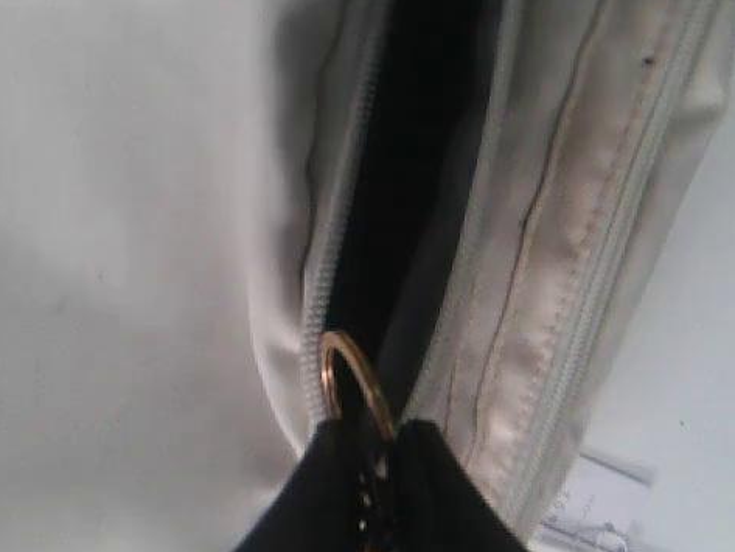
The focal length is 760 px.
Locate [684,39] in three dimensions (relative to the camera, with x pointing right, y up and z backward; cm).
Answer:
(6.3, 4.7, -15.3)

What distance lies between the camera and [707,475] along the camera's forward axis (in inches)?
12.72

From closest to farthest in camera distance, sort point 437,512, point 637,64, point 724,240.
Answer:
point 437,512 < point 637,64 < point 724,240

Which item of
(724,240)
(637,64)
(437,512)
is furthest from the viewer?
(724,240)

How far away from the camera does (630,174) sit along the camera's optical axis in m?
0.16

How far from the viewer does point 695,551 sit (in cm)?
32.9

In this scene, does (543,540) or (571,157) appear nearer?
(571,157)

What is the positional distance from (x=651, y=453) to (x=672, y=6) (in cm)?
22.5

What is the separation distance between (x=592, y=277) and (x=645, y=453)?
0.629ft

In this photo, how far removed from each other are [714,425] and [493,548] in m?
0.27

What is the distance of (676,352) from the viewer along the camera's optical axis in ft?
1.04

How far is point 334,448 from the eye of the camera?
0.10 metres

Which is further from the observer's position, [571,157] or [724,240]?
[724,240]

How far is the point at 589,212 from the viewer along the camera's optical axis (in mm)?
162

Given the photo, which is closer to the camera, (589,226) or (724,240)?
(589,226)

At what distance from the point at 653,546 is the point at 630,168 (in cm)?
23.2

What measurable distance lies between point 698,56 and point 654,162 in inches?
0.88

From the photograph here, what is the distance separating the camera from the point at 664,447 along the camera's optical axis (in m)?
0.32

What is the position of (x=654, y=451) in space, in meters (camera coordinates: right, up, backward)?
(0.121, -0.074, -0.326)

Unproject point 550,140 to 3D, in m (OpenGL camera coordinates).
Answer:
(0.038, 0.028, -0.160)

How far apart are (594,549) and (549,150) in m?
0.24

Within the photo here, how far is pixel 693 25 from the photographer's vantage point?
0.15 metres

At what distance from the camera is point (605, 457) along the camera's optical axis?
329mm
